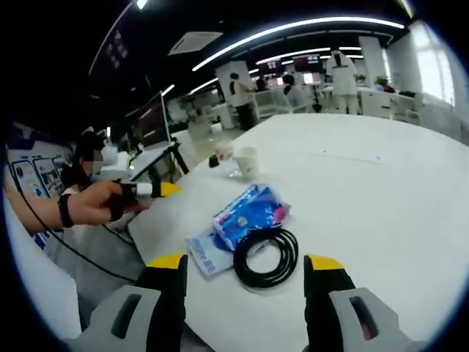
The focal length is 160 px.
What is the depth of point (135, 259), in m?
0.35
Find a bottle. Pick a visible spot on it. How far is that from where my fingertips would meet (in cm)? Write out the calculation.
Where the fingertips would meet: pixel (254, 246), depth: about 12.8 cm
Bottle: pixel (223, 147), depth: about 46.3 cm
Ahead = object depth - fingertip depth = 46.3 - 12.8 = 33.5 cm
Right of the fingertips: about -6.7 cm
Down from the fingertips: about -16.6 cm
Total distance = sqrt(ahead^2 + right^2 + down^2) = sqrt(33.5^2 + (-6.7)^2 + (-16.6)^2) = 38.0 cm
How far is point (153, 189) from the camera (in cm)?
27.6
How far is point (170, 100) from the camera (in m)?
4.59
